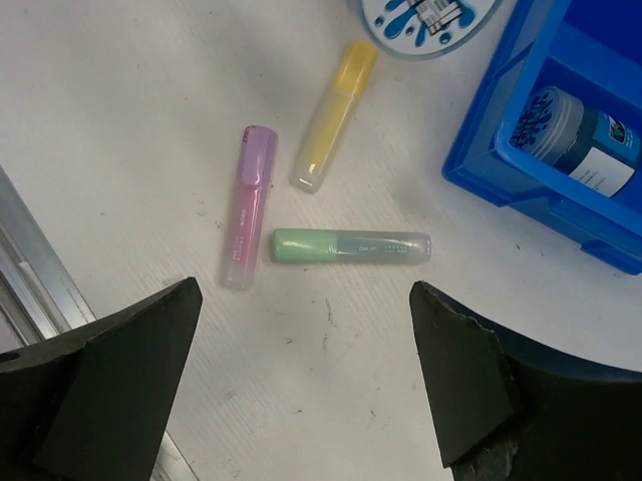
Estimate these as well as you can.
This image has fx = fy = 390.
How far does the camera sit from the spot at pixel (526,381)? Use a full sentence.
From the viewpoint of this photo, the spot at pixel (526,381) is 68 mm away.
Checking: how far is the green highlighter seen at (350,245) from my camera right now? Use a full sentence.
In this image, the depth of the green highlighter seen at (350,245) is roughly 284 mm.
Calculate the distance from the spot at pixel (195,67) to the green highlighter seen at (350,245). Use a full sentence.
From the spot at pixel (195,67) to the green highlighter seen at (350,245) it is 176 mm.
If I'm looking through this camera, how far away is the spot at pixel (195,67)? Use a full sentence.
Measured from the camera, the spot at pixel (195,67) is 291 mm away.
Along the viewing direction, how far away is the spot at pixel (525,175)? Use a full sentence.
The spot at pixel (525,175) appears at a camera distance of 247 mm.
